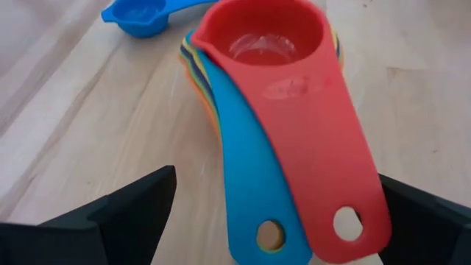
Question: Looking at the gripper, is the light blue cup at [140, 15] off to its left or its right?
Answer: left

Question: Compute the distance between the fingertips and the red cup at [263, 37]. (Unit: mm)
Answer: 74

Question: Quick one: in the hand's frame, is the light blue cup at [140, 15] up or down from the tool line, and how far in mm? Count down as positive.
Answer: -81

